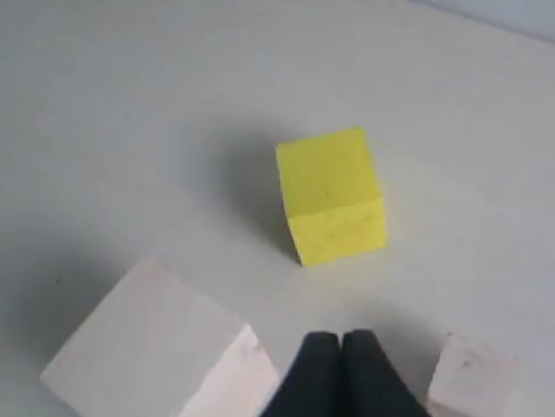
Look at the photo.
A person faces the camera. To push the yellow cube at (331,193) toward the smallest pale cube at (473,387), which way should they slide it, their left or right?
Left

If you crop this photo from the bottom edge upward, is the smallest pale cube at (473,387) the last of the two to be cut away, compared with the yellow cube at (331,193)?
No

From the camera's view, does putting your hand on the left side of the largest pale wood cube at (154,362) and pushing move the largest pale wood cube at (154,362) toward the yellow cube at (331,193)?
Yes

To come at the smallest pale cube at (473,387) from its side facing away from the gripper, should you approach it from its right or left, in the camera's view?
Right

